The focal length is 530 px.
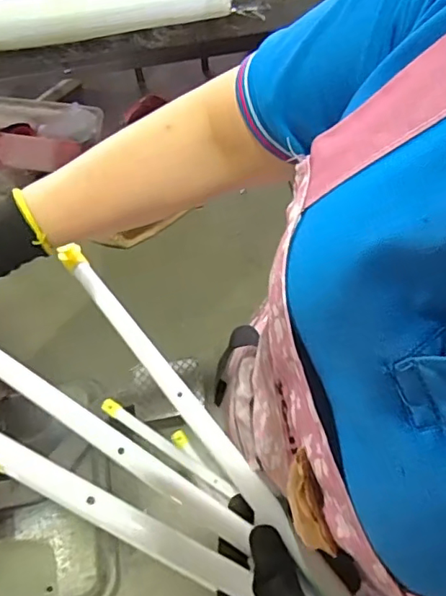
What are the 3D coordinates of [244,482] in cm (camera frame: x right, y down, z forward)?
(1.6, 12.7, 39.4)

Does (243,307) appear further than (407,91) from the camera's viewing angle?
Yes

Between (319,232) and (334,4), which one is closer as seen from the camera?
(319,232)

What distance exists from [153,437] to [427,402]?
688 mm

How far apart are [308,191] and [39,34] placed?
73.1 centimetres

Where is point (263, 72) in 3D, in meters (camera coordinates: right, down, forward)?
(0.025, -0.142, 0.320)

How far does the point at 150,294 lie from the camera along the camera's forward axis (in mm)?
1609

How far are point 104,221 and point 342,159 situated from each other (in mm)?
196

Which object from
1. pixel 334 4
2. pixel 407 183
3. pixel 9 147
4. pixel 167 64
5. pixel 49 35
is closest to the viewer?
pixel 407 183

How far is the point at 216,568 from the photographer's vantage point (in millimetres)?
355

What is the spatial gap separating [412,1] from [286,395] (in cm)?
21.7

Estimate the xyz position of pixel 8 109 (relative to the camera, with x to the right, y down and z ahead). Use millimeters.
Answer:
(-741, -652, 1796)

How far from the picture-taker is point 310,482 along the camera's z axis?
0.910 feet

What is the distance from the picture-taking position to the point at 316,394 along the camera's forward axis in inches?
9.54

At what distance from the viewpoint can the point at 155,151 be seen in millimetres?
360

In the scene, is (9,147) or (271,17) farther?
(9,147)

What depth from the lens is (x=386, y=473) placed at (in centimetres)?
21.1

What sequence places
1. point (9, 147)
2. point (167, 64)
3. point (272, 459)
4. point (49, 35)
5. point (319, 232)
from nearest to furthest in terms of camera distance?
1. point (319, 232)
2. point (272, 459)
3. point (49, 35)
4. point (9, 147)
5. point (167, 64)

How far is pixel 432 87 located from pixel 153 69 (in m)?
1.843

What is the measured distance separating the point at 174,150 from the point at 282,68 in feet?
0.314

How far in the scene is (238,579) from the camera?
13.82 inches

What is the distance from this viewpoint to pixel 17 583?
3.975 feet

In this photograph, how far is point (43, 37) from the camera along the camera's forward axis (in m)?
0.807
